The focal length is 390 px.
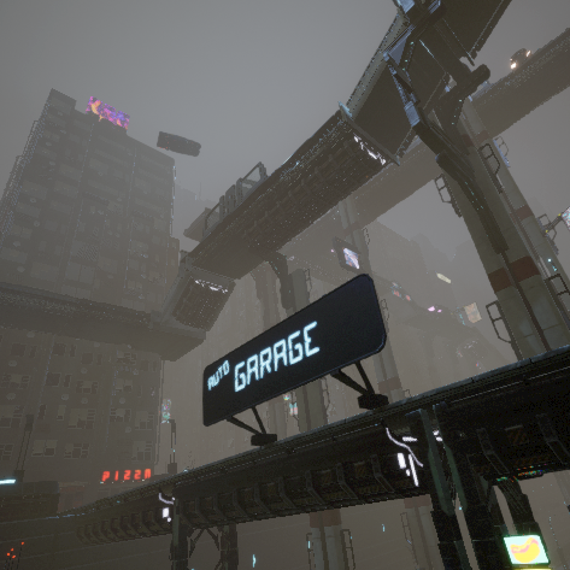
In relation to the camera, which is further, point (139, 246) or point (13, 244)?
point (139, 246)

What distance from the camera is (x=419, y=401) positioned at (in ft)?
31.9

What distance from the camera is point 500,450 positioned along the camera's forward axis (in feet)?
27.6

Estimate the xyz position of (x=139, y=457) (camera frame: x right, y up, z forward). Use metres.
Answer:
(-14.74, -17.65, 41.33)

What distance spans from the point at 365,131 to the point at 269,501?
2029 cm

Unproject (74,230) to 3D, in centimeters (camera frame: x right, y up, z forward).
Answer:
(-2388, 630, 4607)

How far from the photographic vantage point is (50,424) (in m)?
36.2

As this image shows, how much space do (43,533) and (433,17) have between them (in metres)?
36.9

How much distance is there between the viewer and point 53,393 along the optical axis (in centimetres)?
3761

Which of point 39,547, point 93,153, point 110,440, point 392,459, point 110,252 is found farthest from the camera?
point 93,153

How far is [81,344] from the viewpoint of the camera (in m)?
41.1

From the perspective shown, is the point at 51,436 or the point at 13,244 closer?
the point at 51,436

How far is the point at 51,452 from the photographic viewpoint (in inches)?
1403

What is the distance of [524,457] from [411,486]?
3.18 m

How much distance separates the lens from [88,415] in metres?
40.1

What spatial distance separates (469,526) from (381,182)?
40314 millimetres

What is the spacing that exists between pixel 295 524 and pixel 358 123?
34.8 meters

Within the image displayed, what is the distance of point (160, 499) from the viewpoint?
18.6 m

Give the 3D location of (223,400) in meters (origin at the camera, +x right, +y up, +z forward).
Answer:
(-1.91, -3.70, 12.68)

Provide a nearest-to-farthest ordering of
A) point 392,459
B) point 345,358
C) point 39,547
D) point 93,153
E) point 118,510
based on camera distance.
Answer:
point 345,358
point 392,459
point 118,510
point 39,547
point 93,153

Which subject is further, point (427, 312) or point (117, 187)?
point (427, 312)

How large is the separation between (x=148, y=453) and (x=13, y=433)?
12237 millimetres

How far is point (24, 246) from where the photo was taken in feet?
137
